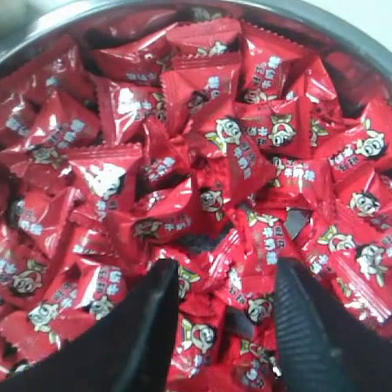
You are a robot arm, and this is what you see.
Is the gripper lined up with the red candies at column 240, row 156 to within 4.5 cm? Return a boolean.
true
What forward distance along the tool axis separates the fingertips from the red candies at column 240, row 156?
roughly 5.0 cm
